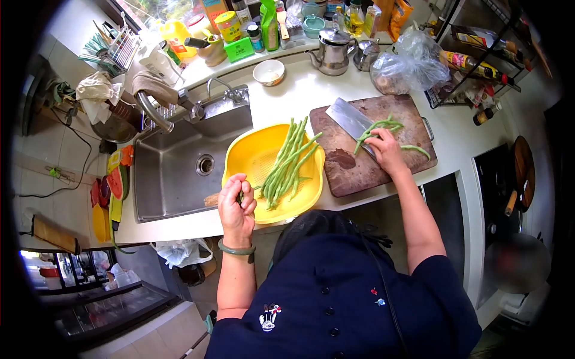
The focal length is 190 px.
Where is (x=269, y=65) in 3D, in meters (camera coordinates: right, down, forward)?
(-0.085, -0.387, 0.584)

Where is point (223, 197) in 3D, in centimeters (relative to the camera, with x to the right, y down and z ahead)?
(-12.5, 4.5, 31.4)

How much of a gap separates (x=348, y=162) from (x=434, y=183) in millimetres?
672

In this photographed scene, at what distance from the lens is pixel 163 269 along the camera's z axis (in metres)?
1.28

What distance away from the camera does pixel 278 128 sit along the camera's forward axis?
612 mm

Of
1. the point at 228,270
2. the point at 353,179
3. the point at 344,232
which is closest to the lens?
the point at 228,270

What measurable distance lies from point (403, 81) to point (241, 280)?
29.90 inches

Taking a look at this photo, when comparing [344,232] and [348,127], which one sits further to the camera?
[348,127]

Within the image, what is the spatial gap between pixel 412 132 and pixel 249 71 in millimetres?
635

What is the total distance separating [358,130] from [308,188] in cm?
23.1

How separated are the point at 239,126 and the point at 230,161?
44.9 centimetres

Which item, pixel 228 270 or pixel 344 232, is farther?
pixel 344 232

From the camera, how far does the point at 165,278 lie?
50.19 inches

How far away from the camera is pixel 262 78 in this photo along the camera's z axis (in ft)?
1.97

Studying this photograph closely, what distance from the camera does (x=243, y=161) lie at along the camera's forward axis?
0.56 metres

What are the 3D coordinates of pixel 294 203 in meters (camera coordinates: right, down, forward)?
(0.004, 0.089, 0.535)

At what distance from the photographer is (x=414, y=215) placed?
0.34 m

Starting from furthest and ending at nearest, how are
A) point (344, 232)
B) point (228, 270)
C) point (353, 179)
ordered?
point (353, 179)
point (344, 232)
point (228, 270)

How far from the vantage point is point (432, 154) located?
19.16 inches

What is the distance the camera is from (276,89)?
2.069 feet

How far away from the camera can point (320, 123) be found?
54.5 centimetres

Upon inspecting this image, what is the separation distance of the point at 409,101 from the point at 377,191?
348 mm
